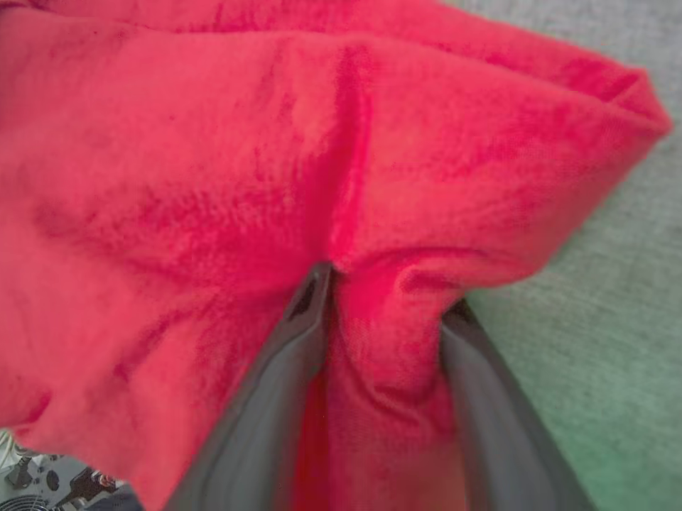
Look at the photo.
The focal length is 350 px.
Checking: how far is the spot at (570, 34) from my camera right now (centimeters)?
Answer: 7.3
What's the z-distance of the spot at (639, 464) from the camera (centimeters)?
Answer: 7.1
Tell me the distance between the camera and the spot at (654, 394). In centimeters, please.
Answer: 7.0
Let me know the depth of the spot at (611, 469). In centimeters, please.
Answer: 7.4
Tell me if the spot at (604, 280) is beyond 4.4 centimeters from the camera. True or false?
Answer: True
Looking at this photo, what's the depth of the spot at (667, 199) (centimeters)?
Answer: 6.7
